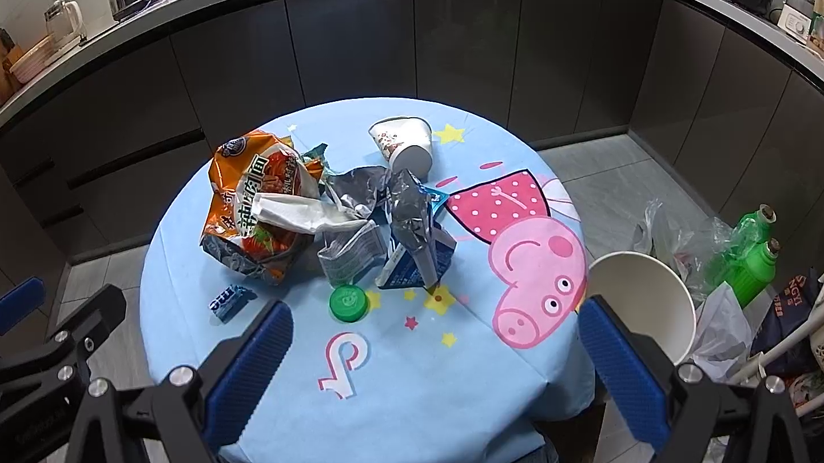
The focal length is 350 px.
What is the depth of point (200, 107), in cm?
81.2
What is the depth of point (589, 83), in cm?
122.4
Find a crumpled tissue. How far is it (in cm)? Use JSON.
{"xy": [294, 214], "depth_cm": 31.6}
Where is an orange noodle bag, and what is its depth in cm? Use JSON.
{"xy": [254, 202], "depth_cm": 30.4}
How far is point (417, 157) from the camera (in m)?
0.416
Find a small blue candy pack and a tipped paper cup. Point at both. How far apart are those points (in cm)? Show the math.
Small blue candy pack: at (230, 301), depth ≈ 29.9 cm
Tipped paper cup: at (405, 146), depth ≈ 40.6 cm
Gap across the image ≈ 23.8 cm
Depth gap = 40.6 − 29.9 = 10.7 cm
Distance = √(gap across the image² + depth gap²) = √(23.8² + 10.7²) = 26.1 cm
